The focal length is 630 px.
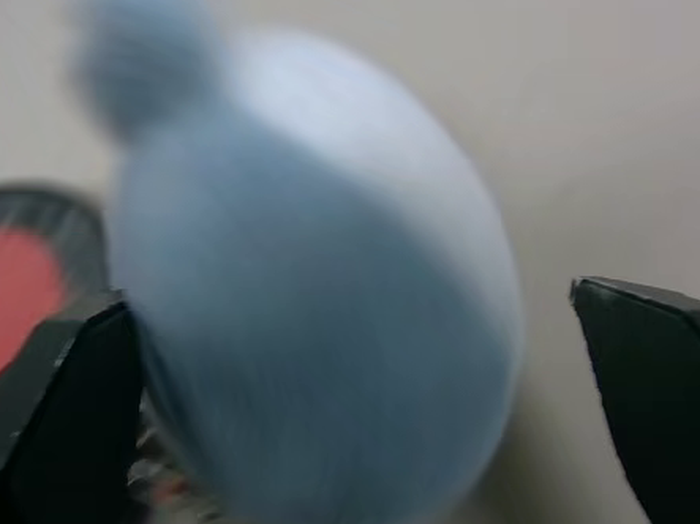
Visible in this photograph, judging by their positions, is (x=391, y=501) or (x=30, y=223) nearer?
(x=391, y=501)

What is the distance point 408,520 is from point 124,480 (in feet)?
0.129

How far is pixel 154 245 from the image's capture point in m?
0.086

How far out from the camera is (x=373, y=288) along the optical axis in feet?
0.270

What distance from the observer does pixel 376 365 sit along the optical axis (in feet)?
0.272

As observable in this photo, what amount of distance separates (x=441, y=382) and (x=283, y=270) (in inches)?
1.02

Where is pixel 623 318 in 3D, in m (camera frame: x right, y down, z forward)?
(0.038, 0.008, 0.093)

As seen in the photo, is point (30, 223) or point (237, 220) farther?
point (30, 223)

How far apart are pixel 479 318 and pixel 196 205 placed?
42mm

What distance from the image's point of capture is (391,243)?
0.083 m

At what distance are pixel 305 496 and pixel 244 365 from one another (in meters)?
0.020

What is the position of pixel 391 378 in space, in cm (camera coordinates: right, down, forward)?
(0.5, 1.5, 8.4)

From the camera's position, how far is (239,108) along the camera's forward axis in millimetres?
91

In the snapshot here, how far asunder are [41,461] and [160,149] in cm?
4.8

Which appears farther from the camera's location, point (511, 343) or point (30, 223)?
point (30, 223)

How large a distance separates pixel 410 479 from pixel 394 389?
13 millimetres

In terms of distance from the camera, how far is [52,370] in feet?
0.217

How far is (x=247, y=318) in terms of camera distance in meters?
0.083

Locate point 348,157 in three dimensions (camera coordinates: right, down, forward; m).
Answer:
(0.000, -0.015, 0.088)

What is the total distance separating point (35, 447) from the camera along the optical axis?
6.0 centimetres

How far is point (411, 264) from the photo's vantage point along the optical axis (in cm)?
8.4
